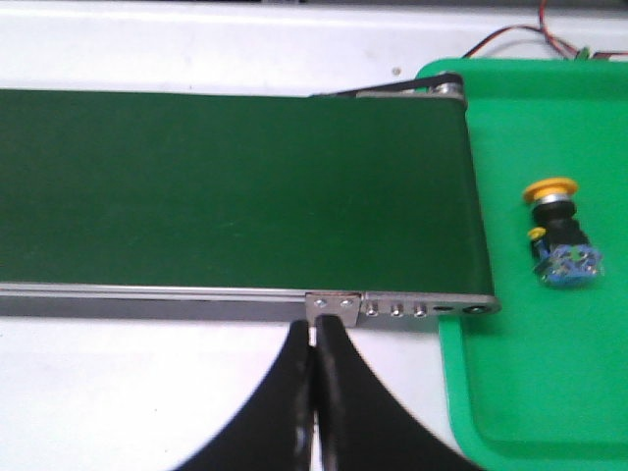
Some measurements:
The green tray seen at (537, 370) sits 10 inches from the gripper's fingertips.
